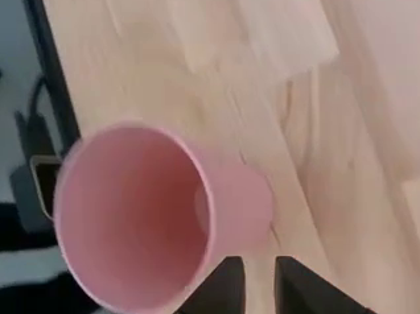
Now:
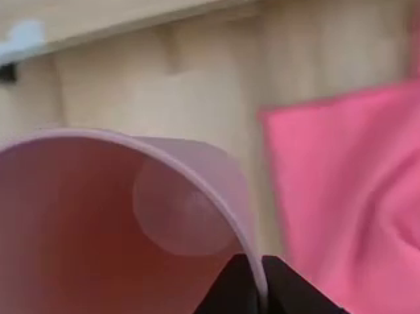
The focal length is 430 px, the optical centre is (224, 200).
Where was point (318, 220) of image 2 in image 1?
out of view
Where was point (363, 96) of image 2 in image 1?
out of view
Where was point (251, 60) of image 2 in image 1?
out of view
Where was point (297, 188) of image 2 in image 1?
out of view
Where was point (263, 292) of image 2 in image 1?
on the gripper
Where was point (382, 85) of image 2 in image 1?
out of view
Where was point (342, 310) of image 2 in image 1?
on the gripper
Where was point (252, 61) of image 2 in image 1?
out of view
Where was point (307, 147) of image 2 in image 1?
out of view
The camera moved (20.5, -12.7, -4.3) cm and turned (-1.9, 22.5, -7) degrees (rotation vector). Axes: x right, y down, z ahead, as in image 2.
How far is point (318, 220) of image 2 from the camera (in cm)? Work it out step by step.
Same point in image 1: out of view, so can't triangulate
Depth ≈ 26.4 cm
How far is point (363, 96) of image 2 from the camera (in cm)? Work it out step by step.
Same point in image 1: out of view, so can't triangulate
Depth ≈ 25.7 cm
